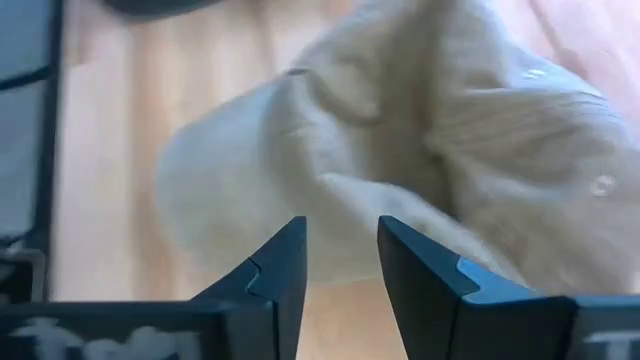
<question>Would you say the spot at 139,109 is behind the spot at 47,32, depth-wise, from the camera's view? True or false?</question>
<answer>False.</answer>
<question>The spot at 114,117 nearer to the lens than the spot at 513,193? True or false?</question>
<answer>False.</answer>
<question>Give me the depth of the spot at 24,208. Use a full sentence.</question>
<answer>In camera coordinates, the spot at 24,208 has a depth of 0.242 meters.</answer>
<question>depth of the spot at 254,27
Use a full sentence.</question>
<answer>The z-distance from the camera to the spot at 254,27 is 0.258 meters.</answer>
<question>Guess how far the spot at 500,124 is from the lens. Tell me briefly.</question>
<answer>The scene depth at the spot at 500,124 is 0.143 meters.</answer>
